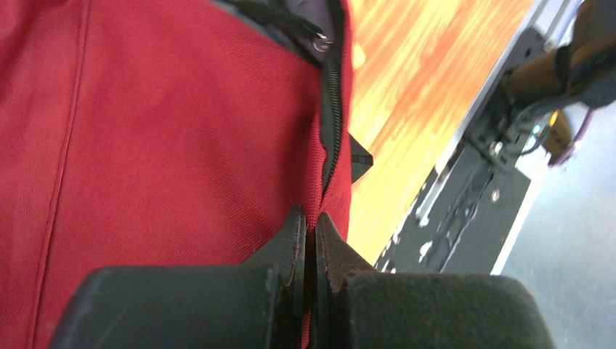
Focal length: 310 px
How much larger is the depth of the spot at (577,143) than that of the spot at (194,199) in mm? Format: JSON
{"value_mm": 211}
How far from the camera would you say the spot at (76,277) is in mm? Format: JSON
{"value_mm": 171}
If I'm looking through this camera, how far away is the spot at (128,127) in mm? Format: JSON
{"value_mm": 192}
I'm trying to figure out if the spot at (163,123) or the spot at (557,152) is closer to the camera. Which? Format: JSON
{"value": "spot at (163,123)"}
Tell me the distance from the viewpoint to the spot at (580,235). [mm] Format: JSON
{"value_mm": 378}
